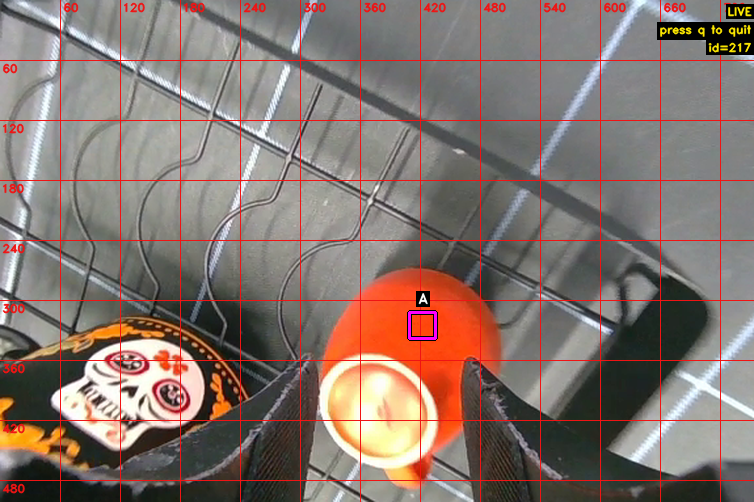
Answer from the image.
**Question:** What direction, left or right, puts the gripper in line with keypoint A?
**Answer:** right

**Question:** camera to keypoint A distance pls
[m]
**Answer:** 0.163

